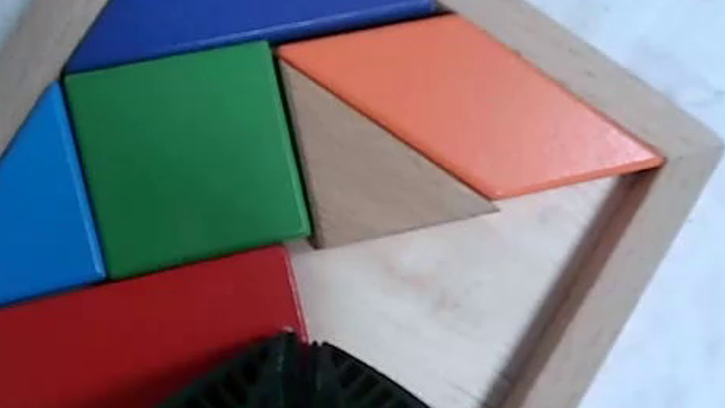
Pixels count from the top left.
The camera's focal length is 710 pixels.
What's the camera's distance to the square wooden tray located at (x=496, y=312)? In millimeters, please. 149 mm
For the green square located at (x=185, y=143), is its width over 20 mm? yep
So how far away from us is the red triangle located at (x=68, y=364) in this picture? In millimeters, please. 132 mm
